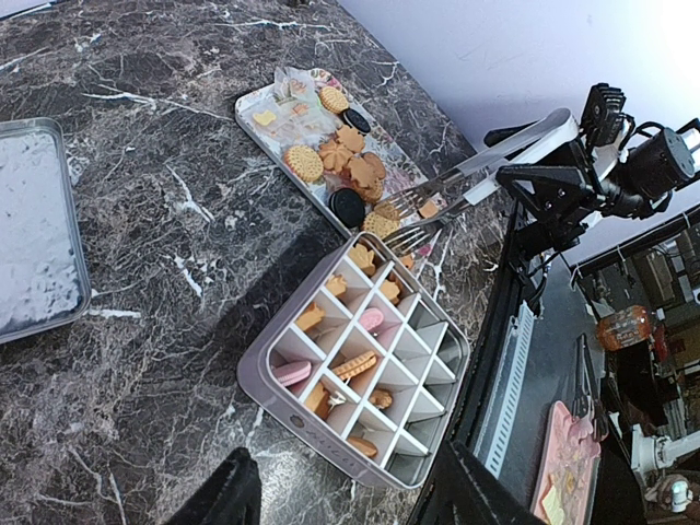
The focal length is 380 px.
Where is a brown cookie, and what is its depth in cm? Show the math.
Position in the image: (348, 136)
Edges: (338, 129), (363, 147)
Span in pixels = sqrt((363 - 338)^2 + (147 - 129)^2) = 31 px
Physical span ≈ 4.0 cm
Depth = focal length * physical span / span in pixels = 380 * 4.0 / 31 = 49.0 cm
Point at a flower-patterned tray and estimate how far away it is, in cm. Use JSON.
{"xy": [405, 175], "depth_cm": 53.8}
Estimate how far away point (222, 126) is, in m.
0.38
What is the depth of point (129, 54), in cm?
33.2
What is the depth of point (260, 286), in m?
0.33
